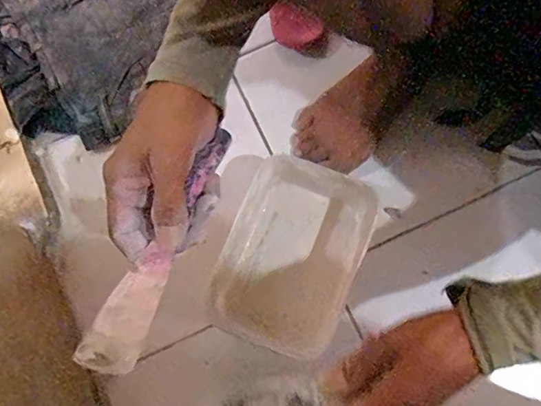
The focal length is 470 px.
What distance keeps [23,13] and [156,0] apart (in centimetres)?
17.9

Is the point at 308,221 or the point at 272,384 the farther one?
the point at 308,221

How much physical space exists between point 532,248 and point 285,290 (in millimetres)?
294

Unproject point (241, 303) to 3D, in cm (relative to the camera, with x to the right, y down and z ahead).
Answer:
(-3.4, 11.7, 55.0)

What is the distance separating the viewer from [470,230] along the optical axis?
22.32 inches

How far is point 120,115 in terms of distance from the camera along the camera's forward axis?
0.601 metres

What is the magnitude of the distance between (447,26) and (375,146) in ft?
0.503

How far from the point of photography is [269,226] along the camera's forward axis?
570mm

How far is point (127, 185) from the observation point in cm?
32.8

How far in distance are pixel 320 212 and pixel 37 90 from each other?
390mm

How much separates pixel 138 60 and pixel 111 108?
0.236 feet

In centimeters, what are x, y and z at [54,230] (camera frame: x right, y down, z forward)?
(-26.4, 3.4, 57.1)

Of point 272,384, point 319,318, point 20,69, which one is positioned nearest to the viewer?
point 272,384

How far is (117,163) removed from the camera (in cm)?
32.9

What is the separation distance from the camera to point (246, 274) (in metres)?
0.559

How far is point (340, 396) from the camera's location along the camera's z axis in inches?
13.45

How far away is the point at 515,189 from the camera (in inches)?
22.08

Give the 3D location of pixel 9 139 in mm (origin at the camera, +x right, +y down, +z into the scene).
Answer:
(-328, -80, 590)

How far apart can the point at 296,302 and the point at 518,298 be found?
0.264m

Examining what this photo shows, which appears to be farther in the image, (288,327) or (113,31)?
(113,31)

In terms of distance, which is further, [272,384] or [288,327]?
[288,327]

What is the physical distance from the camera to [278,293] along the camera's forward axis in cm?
55.3

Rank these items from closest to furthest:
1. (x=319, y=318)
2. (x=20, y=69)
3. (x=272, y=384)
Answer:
(x=272, y=384), (x=319, y=318), (x=20, y=69)
